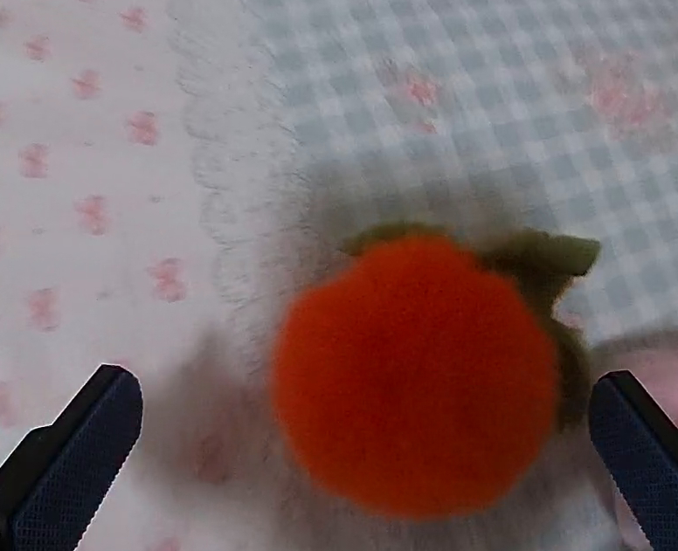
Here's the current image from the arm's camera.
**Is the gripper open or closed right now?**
Open

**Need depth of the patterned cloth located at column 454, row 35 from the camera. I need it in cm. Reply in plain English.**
From the lens, the patterned cloth located at column 454, row 35 is about 23.4 cm away.

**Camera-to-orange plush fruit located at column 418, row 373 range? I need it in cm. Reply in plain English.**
The orange plush fruit located at column 418, row 373 sits 13.1 cm from the camera.

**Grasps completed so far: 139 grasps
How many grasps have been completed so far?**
So far, 139 grasps have been completed.

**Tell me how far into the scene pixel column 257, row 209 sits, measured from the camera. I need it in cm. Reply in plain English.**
In camera coordinates, pixel column 257, row 209 has a depth of 20.0 cm.

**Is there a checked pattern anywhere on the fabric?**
Yes, part of the fabric has a checked pattern.

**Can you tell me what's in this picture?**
A fuzzy orange ball-shaped object with green leaf-like pieces sits on patterned fabric between two dark gripper fingers.

